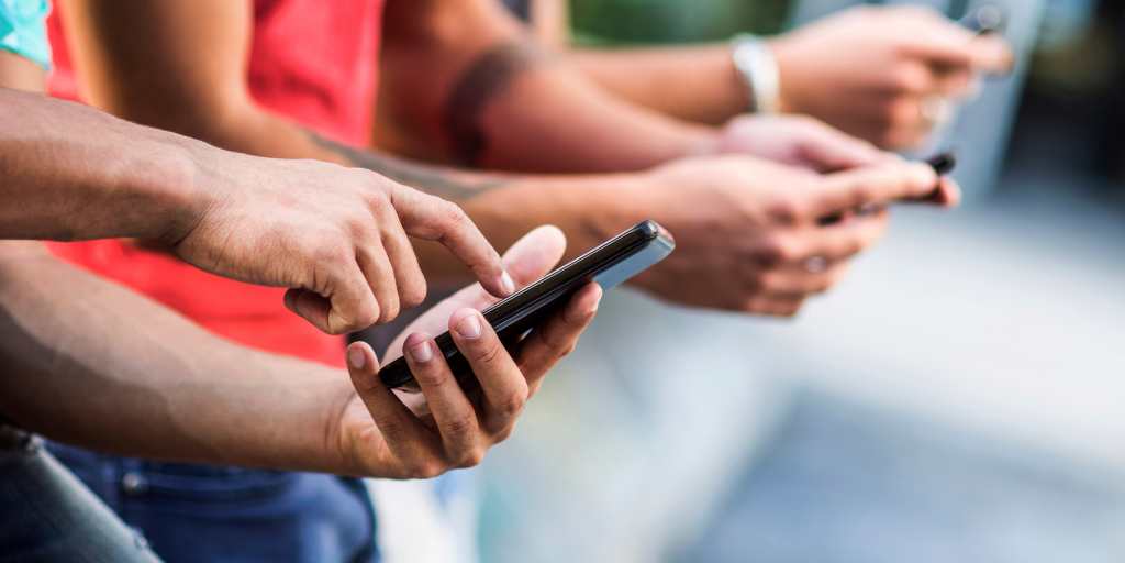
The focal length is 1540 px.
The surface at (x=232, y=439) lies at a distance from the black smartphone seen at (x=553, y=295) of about 211 millimetres.
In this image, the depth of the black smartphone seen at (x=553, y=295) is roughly 652 millimetres.
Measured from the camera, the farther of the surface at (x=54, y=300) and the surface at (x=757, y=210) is the surface at (x=757, y=210).
